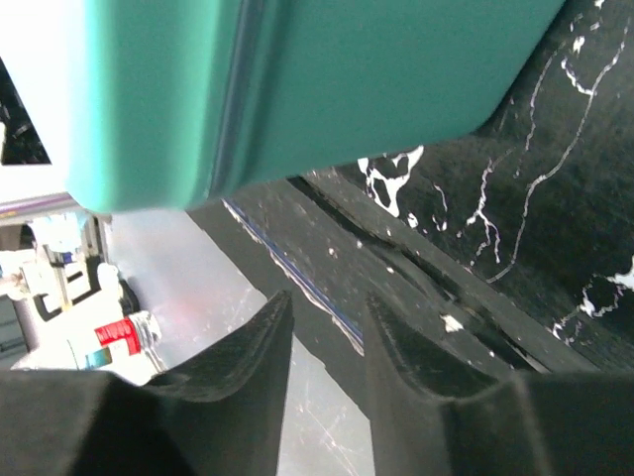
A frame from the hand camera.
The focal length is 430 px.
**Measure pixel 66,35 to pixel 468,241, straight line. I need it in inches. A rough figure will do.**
7 inches

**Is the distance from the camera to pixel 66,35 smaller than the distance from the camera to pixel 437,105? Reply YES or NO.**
YES

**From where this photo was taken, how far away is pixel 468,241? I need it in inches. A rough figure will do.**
8 inches

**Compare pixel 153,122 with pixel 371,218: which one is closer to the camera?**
pixel 153,122

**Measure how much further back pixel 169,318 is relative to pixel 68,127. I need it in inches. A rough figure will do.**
22 inches

